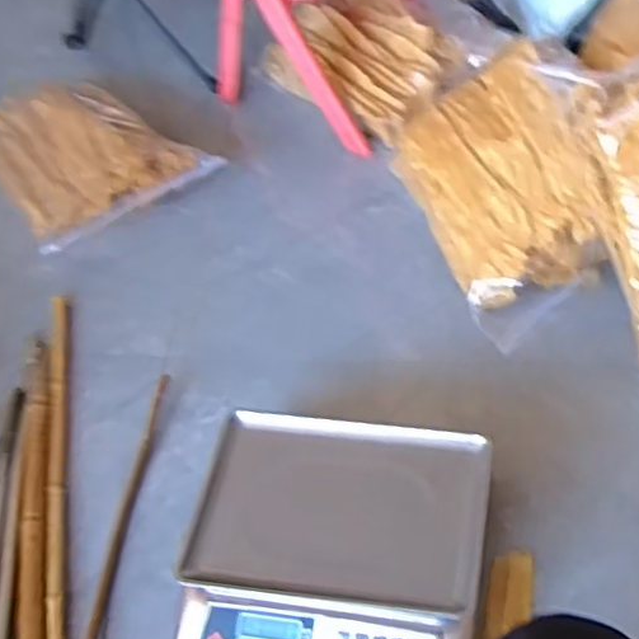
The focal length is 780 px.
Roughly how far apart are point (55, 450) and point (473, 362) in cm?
59.7

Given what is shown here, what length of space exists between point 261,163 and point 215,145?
0.294ft

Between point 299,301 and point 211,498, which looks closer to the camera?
point 211,498

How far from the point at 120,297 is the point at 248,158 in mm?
392

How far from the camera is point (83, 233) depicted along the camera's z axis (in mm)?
1347

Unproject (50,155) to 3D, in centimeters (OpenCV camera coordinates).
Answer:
(-44.1, -25.6, 145.7)

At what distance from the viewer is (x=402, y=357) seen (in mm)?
1166

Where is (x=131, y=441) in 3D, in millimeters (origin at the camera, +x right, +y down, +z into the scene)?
(-256, 174, 1104)

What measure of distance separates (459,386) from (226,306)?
38.4 cm

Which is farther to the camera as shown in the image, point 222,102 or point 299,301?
point 222,102

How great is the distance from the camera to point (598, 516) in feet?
3.064

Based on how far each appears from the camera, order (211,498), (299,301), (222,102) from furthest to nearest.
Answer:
1. (222,102)
2. (299,301)
3. (211,498)

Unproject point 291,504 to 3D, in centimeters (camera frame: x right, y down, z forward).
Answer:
(-3.2, 21.8, 89.9)

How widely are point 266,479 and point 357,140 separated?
2.515 feet

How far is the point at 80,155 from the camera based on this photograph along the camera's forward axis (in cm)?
140.2

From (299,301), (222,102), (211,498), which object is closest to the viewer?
(211,498)

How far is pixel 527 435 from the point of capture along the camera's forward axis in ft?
3.389

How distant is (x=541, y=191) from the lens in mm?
1159

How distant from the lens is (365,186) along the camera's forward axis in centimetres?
145.2

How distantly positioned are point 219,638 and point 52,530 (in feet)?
0.986

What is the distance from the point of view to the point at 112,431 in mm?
1122

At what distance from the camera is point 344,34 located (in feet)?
4.933
